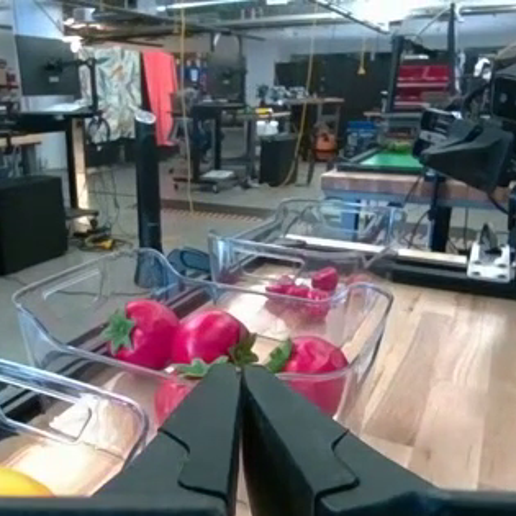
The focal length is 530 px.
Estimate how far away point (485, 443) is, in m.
0.39
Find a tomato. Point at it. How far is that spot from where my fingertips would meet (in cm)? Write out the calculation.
Where the fingertips would meet: at (242, 392), depth ≈ 11.0 cm
Tomato: at (141, 330), depth ≈ 46.0 cm
Forward = object depth - fingertip depth = 46.0 - 11.0 = 35.0 cm
Right of the fingertips ≈ -5.5 cm
Down from the fingertips ≈ 0.7 cm
Straight-line distance = √(forward² + right² + down²) = √(35.0² + (-5.5)² + 0.7²) = 35.4 cm
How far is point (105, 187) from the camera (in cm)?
496.4
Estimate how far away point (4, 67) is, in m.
4.28
